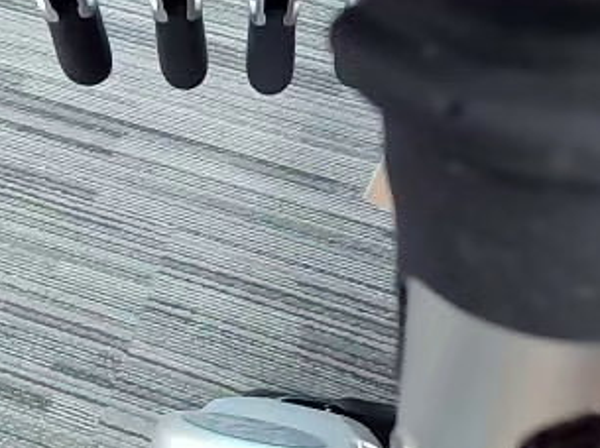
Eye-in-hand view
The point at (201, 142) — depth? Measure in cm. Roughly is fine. 64 cm
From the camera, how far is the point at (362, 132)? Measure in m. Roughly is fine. 0.66 m
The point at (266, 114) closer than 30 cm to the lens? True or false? false
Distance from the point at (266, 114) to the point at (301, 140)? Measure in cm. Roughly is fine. 5 cm
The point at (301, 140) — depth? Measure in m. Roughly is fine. 0.65 m
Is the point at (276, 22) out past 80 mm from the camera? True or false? true
